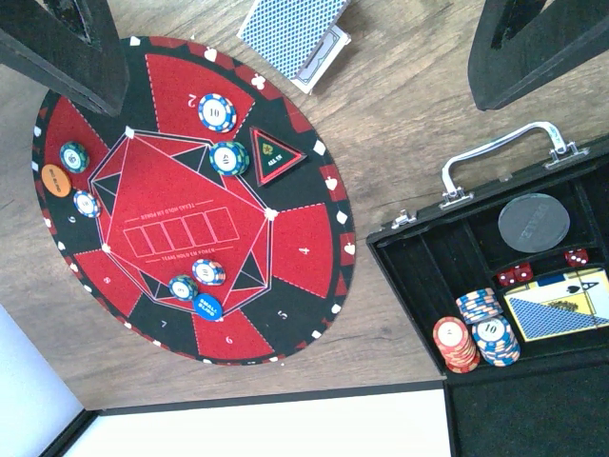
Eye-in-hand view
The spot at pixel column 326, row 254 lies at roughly 461 millimeters from the camera.
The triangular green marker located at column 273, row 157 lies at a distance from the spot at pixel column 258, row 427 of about 449 millimeters.
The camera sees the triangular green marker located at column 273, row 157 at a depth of 421 millimeters.
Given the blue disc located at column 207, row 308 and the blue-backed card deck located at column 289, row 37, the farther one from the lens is the blue disc.
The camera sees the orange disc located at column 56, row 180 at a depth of 536 millimeters.
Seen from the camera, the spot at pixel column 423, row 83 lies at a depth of 349 millimeters.
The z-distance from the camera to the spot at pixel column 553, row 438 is 356 millimeters.
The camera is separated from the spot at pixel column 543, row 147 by 343 millimeters.
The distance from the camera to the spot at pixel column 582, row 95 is 317 millimeters.
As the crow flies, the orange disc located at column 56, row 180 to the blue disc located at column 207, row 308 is 288 millimeters.
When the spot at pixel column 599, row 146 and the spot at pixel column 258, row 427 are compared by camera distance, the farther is the spot at pixel column 258, row 427.
